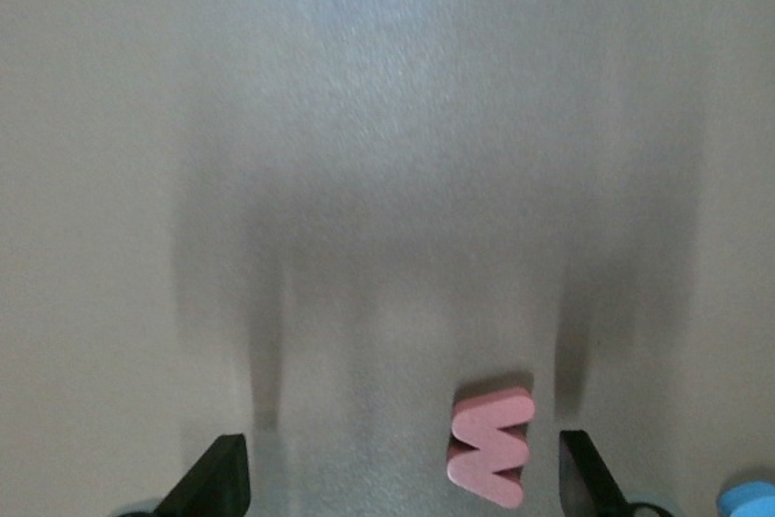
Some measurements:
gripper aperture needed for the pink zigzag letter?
Approx. 2.1 centimetres.
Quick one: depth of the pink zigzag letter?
Approx. 16.2 centimetres.
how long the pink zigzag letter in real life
Approx. 3.3 centimetres.
